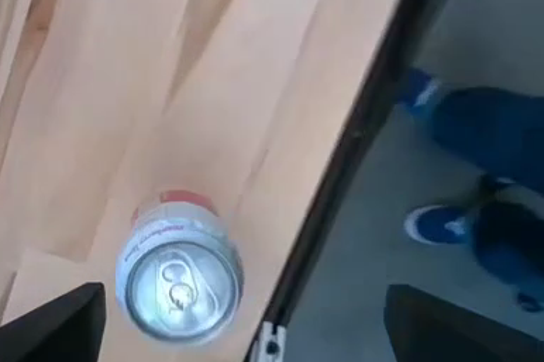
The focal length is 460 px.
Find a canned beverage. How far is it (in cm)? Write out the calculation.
Position in the image: (179, 271)
Opposite edges: (117, 266), (241, 266)
Apparent size = 241 − 117 = 124 px
Actual size ≈ 6.0 cm
Distance from the camera = focal length × actual size / apparent size = 460 × 6.0 / 124 = 22.3 cm
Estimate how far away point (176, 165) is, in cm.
32.5
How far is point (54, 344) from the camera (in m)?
0.078
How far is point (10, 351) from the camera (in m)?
0.070
